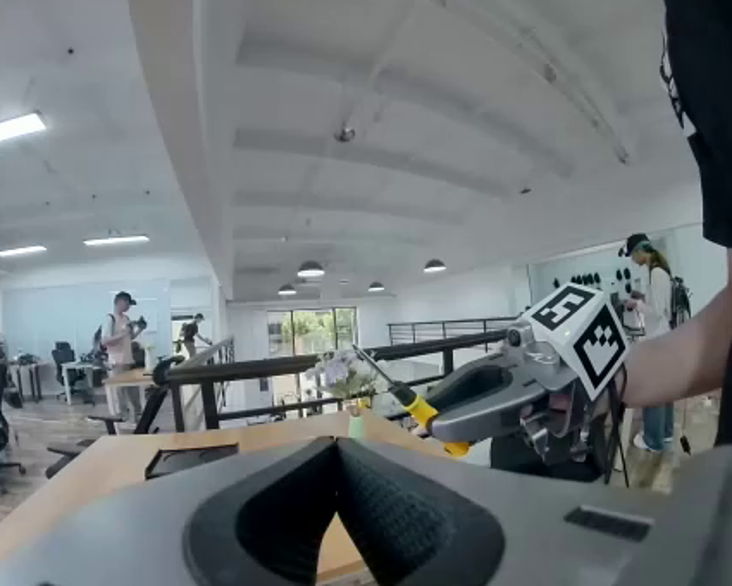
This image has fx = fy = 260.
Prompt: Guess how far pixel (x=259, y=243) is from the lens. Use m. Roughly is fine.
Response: 6.1 metres.

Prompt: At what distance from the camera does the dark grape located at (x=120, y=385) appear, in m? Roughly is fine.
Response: I don't see the dark grape anywhere in the frame.

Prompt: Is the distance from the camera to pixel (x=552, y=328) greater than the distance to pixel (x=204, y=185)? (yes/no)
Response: No.

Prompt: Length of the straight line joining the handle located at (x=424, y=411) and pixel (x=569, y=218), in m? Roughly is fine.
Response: 6.6 metres.

